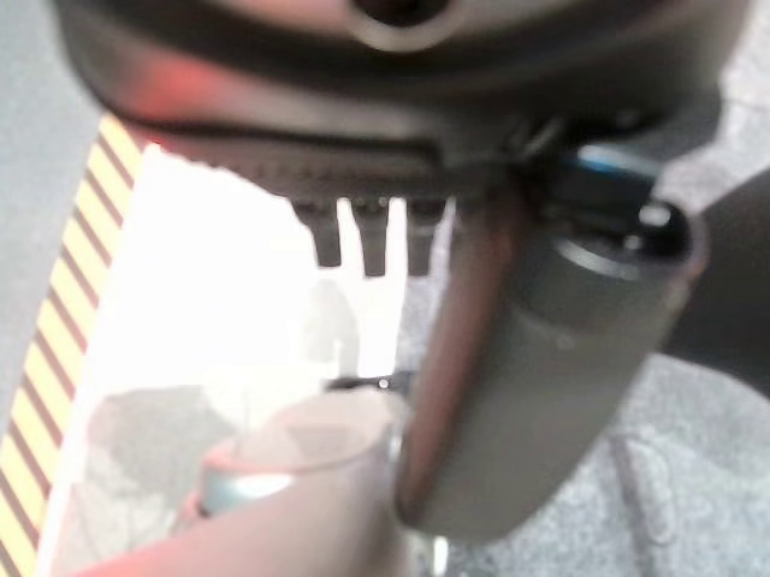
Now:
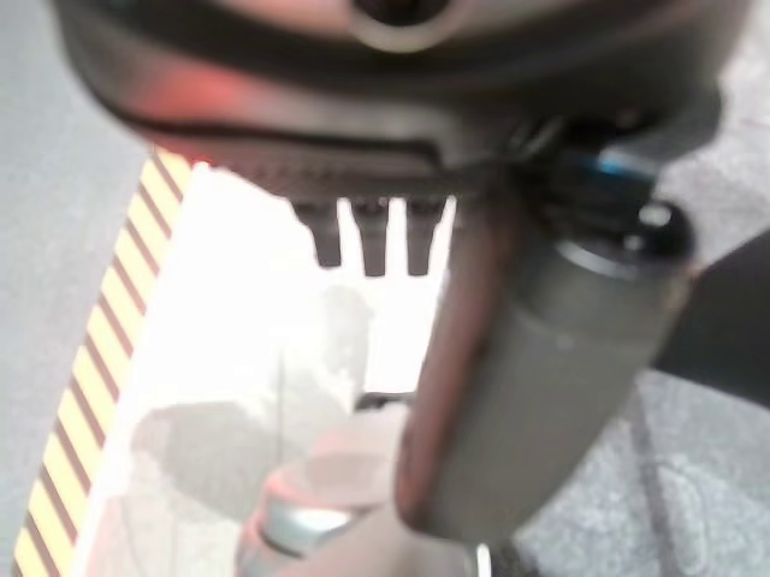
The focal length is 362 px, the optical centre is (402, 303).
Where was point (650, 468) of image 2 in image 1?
[618, 440]
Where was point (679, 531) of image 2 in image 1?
[648, 501]
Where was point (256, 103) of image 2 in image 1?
on the gripper
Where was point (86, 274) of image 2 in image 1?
[33, 267]
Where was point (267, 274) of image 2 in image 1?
[228, 261]
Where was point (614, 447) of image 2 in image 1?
hidden
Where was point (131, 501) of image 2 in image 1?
[93, 501]
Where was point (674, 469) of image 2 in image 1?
[642, 440]
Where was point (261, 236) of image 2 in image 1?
[220, 221]
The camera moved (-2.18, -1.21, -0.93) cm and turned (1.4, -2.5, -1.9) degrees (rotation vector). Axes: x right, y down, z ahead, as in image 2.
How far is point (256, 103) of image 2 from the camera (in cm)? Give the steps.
Same point in image 1: it moves with the camera, so can't triangulate
Depth ≈ 4.6 cm
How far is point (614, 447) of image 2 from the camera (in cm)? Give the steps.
Same point in image 1: hidden, so can't triangulate
Depth ≈ 46.1 cm
